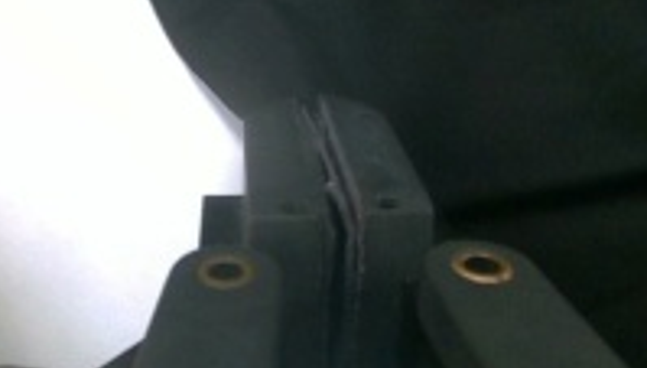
**Could you estimate how far the spot at (476, 148) is from the camera (cm)?**
about 10.5 cm

**Is the camera more than 8 cm away from the spot at (424, 105)? (Y/N)**
Y

**Please report the distance between the lens and the spot at (632, 229). Measure in cm.**
about 10.1 cm

**How far into the scene is the spot at (316, 86), counting from the camera (cm)?**
about 11.6 cm

**Is the spot at (434, 144) further away from the camera than the spot at (300, 275)? (Y/N)**
Y

**What's the depth to the spot at (466, 307) (cm)?**
about 6.6 cm

**Kindly provide the distance between the spot at (632, 229) and the spot at (424, 105). Measure in cm.**
about 3.3 cm

